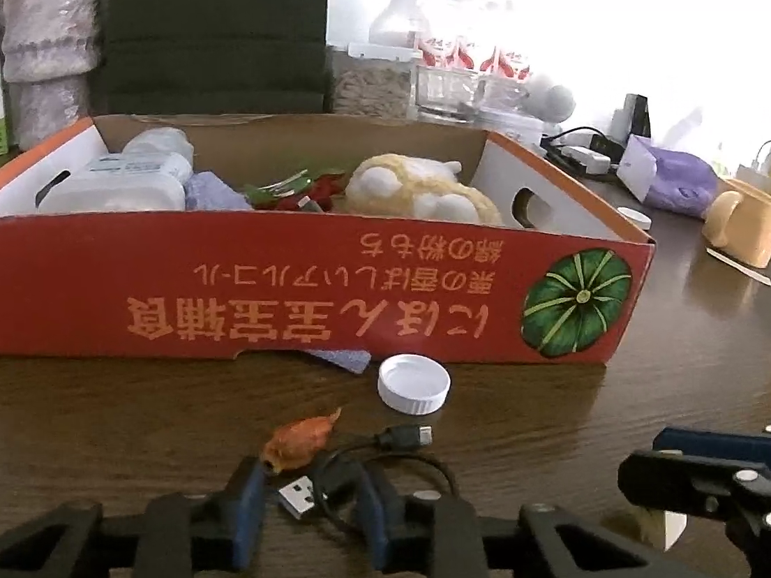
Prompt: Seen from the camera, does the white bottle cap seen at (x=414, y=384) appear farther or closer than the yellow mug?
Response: Closer.

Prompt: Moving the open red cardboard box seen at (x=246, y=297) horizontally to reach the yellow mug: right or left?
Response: Right.

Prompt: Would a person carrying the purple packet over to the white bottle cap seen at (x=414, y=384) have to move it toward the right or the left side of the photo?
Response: Left.

